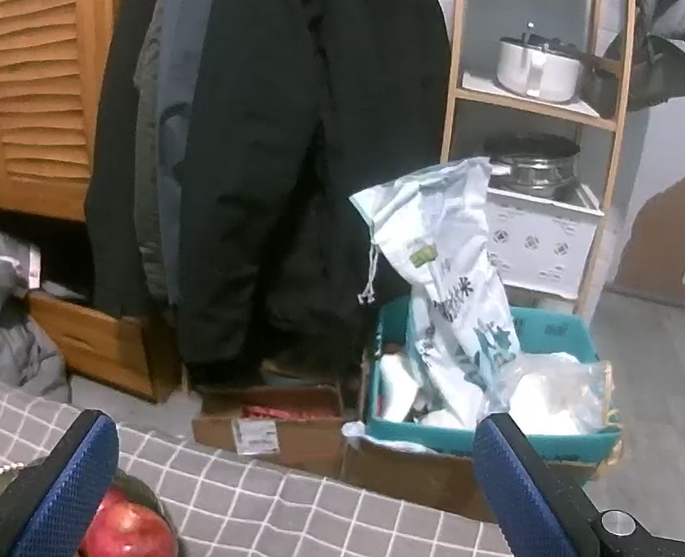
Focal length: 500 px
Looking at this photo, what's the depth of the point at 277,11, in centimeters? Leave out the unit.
56
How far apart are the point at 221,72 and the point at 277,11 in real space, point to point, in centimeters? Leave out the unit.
11
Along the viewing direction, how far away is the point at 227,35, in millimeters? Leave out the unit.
553
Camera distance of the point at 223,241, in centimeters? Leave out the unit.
62
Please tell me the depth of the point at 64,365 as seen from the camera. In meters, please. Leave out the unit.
0.99
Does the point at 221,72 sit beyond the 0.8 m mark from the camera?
No
